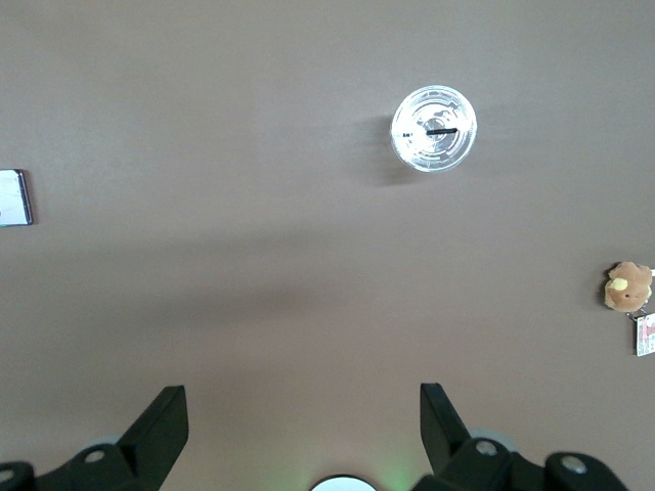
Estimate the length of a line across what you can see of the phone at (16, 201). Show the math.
True size ≈ 8.6 cm
Edge pixels: (16, 170), (16, 225)
Size in the image = 225 - 170 = 55 px
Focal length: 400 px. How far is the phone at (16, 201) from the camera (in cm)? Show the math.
Distance from the camera = focal length * true size / size in the image = 400 * 8.6 / 55 = 62.5 cm
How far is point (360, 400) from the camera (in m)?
0.672
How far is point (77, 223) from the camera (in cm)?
62.5
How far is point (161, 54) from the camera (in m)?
0.571
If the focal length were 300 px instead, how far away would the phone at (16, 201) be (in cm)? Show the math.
Distance from the camera = focal length * true size / size in the image = 300 * 8.6 / 55 = 46.9 cm
